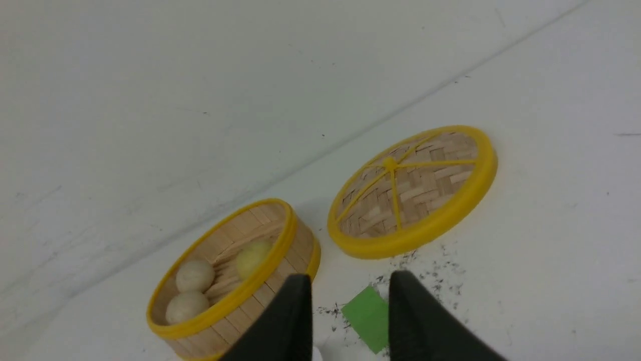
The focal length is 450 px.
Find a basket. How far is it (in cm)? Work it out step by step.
Position in the image: (201, 337)
Edges: (161, 338), (300, 221)
Size in pixels = √((300 - 161)² + (338 - 221)²) = 182 px
Actual size ≈ 20.3 cm
Depth = focal length · actual size / size in pixels = 450 · 20.3 / 182 = 50.2 cm
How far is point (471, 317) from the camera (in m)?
0.360
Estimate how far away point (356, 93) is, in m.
0.773
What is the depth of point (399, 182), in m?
0.522
